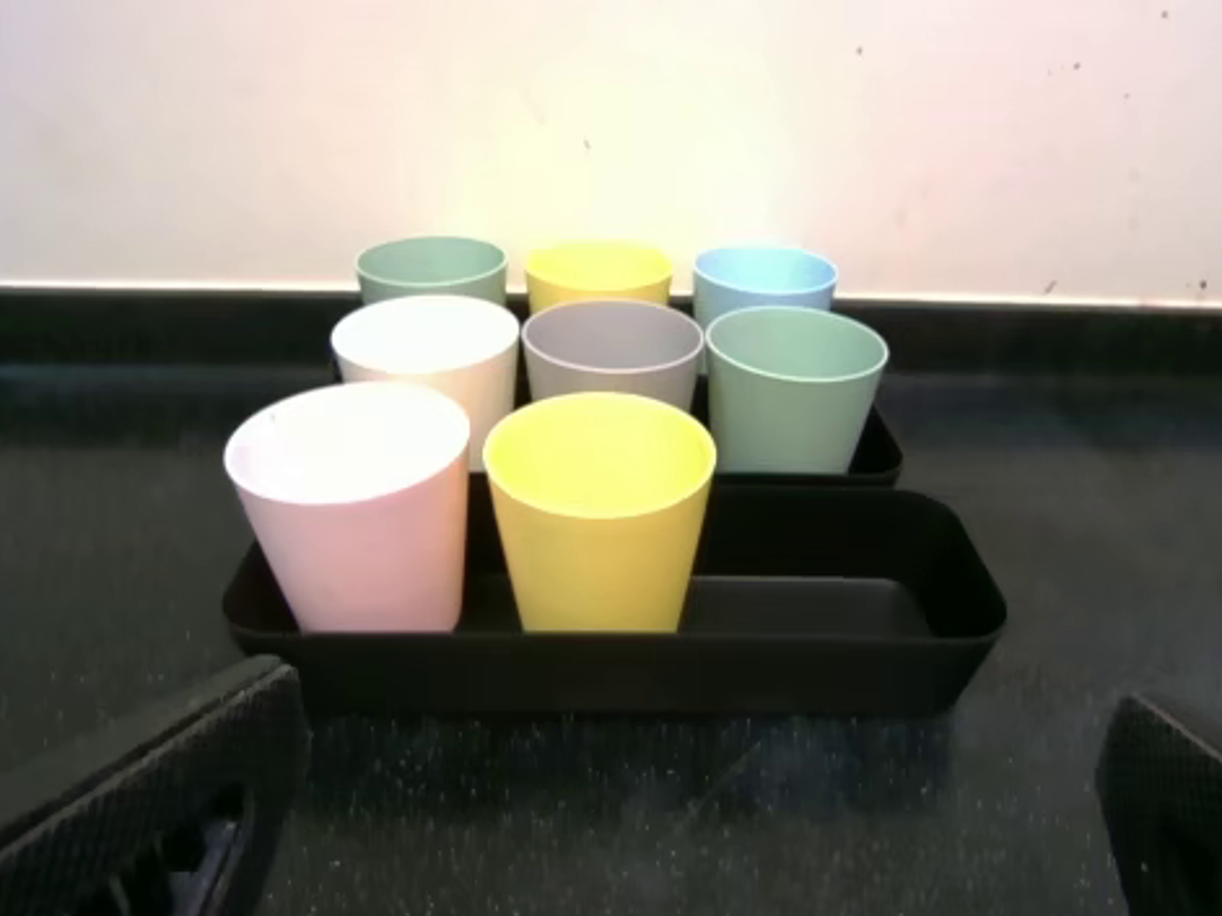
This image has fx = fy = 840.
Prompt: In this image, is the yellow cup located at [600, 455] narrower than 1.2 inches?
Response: Nope.

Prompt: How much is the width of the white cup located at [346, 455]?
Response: 2.6 inches.

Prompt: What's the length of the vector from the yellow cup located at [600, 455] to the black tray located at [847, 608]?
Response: 4.8 inches.

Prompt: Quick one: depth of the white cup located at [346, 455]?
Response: 11.9 inches.

